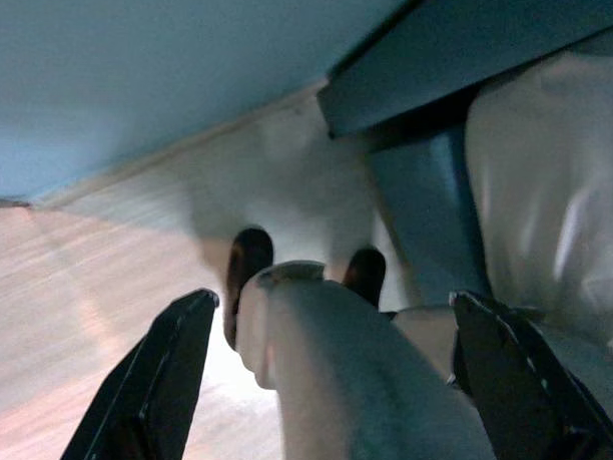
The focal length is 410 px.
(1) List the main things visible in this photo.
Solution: Gripper fingers, dark shoes, clothed person, floor, blue-grey panels, pale plastic-like material
(2) Which is the far one, the point at (x=551, y=101) or the point at (x=69, y=330)? Tell me briefly.
Solution: the point at (x=69, y=330)
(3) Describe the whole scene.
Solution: The camera looks down past two black gripper fingers at a person's clothing and dark shoes on a pale floor. Flat blue-grey surfaces run along the top and right of the view. A pale, wrinkled, plastic-like material fills part of the right side.
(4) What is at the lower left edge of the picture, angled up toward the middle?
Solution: A black gripper finger
(5) Pick the nearer of the wooden floor at (x=70, y=305) and the point at (x=579, y=247). Tell me briefly.
Solution: The closer one is the point at (x=579, y=247).
